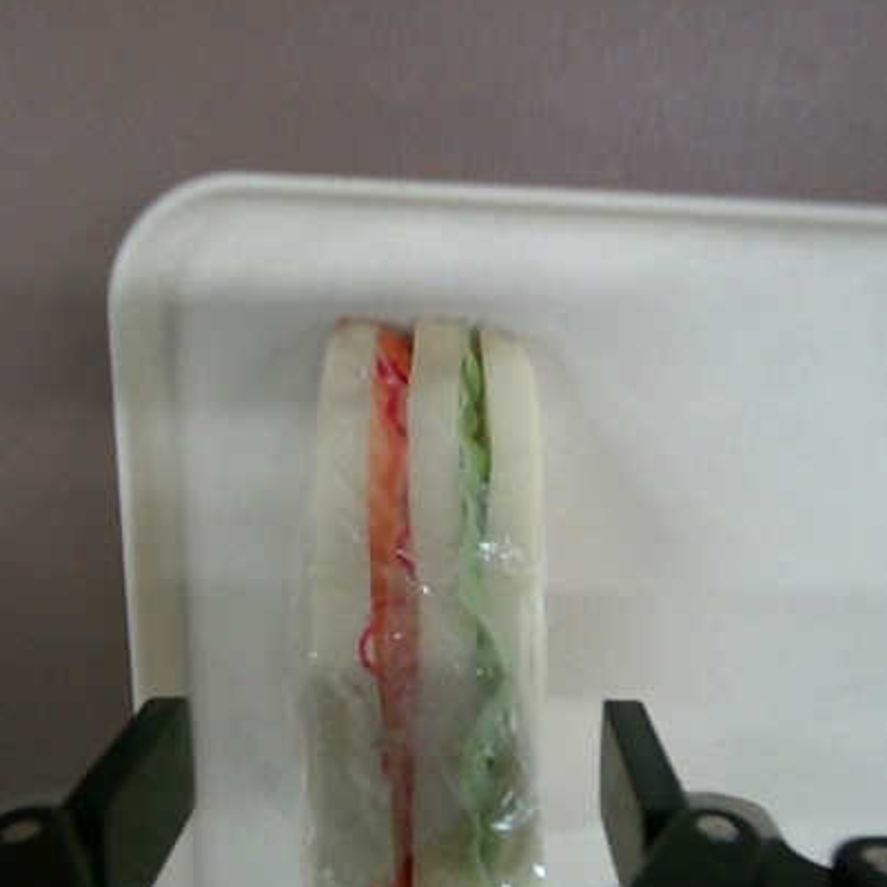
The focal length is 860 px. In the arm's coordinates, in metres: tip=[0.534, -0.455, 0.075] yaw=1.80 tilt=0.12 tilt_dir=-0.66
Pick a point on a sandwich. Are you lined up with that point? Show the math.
Sandwich: at (426, 639)
Spot straight below the gripper: (401, 723)
Offset right in the picture ≈ 0.005 m
Offset up in the picture ≈ 0.017 m
Picture right, in the arm's axes = (cos(yaw), sin(yaw)) = (cos(1.80), sin(1.80)) = (-0.227, 0.974)
Picture up, in the arm's axes = (-sin(yaw), cos(yaw)) = (-0.974, -0.227)
Move = offset right · picture right + offset up · picture up = 0.005 · (-0.227, 0.974) + 0.017 · (-0.974, -0.227) = (-0.018, 0.001) m
Target = tip + move = (0.534, -0.455) + (-0.018, 0.001) = (0.516, -0.454) m
Length of the move = √((-0.018)² + 0.001²) = 0.018 m
Lined up (within 0.02 m)? 0.018 < 0.02, so yes
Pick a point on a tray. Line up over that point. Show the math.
Tray: at (814, 482)
Spot straight below the gripper: (401, 723)
Offset right in the picture ≈ 0.096 m
Offset up in the picture ≈ 0.029 m
Picture right, in the arm's axes = (cos(yaw), sin(yaw)) = (cos(1.80), sin(1.80)) = (-0.227, 0.974)
Picture up, in the arm's axes = (-sin(yaw), cos(yaw)) = (-0.974, -0.227)
Move = offset right · picture right + offset up · picture up = 0.096 · (-0.227, 0.974) + 0.029 · (-0.974, -0.227) = (-0.050, 0.087) m
Target = tip + move = (0.534, -0.455) + (-0.050, 0.087) = (0.484, -0.368) m
Length of the move = √((-0.050)² + 0.087²) = 0.100 m
Lined up already (within 0.02 m)? 0.100 ≥ 0.02, so no
